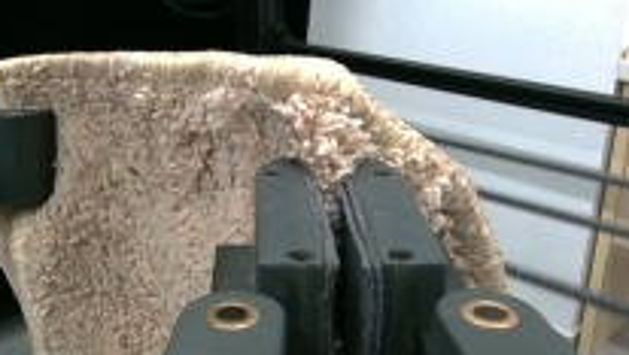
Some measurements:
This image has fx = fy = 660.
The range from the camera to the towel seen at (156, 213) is 6.1 inches.
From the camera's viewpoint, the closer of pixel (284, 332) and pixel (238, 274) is pixel (284, 332).
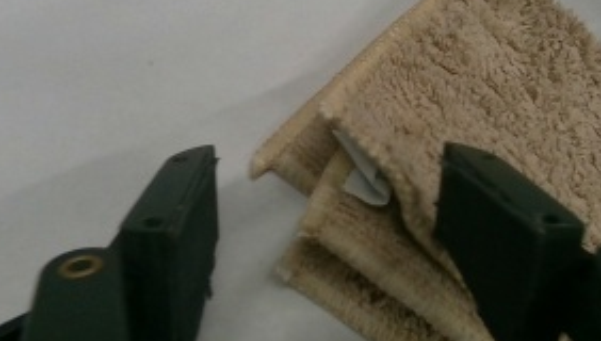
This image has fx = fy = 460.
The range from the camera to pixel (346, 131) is 3.9 inches.
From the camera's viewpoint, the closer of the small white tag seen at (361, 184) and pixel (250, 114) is the small white tag seen at (361, 184).
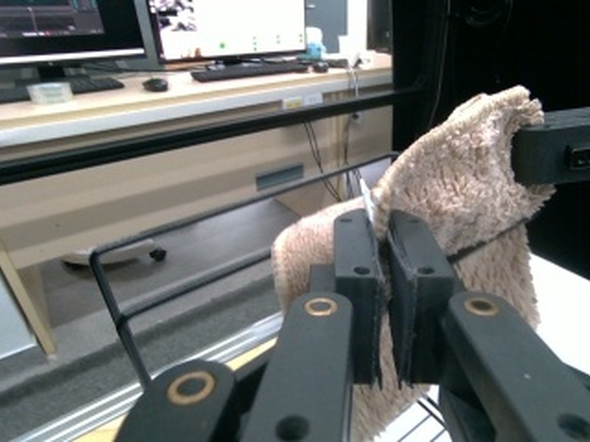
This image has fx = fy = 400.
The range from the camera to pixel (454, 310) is 2.7 inches.
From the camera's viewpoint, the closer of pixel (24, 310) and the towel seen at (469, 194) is the towel seen at (469, 194).
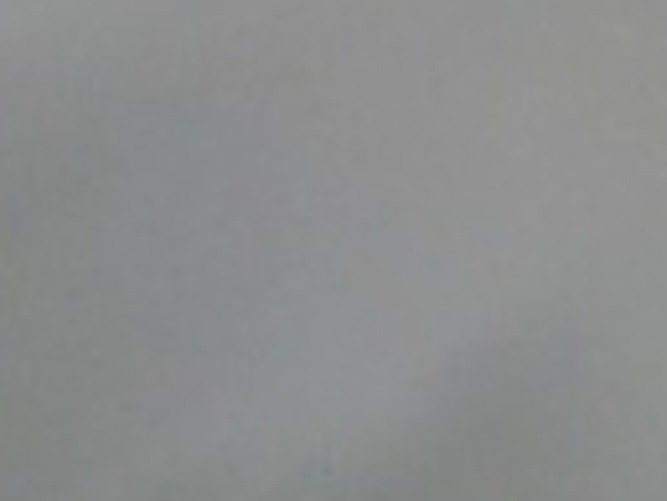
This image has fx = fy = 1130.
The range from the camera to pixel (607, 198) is 6.9 inches.
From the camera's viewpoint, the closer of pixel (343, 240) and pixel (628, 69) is pixel (343, 240).
